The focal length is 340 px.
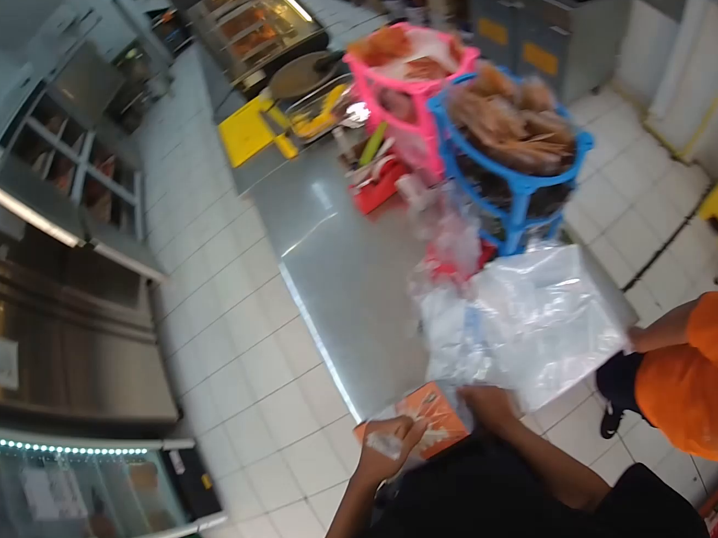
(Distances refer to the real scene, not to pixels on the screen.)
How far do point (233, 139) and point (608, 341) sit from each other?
141.6cm

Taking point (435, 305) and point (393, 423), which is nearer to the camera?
point (393, 423)

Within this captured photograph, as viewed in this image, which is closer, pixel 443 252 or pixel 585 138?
pixel 585 138

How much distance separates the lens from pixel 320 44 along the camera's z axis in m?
1.239

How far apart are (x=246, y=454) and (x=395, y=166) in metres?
1.615

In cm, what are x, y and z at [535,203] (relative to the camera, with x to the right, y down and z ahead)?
(32.7, -12.3, 55.4)

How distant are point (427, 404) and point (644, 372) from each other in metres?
0.687

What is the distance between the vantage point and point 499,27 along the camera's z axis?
1582 millimetres

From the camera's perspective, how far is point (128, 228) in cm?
230.8

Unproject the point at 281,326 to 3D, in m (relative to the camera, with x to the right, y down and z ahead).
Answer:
(-0.440, 0.323, 1.842)

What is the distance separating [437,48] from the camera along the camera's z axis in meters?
0.607

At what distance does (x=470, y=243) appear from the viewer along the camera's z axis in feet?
2.396

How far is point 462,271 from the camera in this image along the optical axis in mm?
720

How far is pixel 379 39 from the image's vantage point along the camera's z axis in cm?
63.4

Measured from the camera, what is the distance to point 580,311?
0.604 meters

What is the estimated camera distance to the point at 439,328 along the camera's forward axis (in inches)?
27.84

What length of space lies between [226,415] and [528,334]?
166.5 cm

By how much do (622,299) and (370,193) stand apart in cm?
69.5

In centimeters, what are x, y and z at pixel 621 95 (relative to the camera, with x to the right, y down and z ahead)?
(184.6, -126.0, 160.4)

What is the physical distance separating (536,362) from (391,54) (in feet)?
2.458
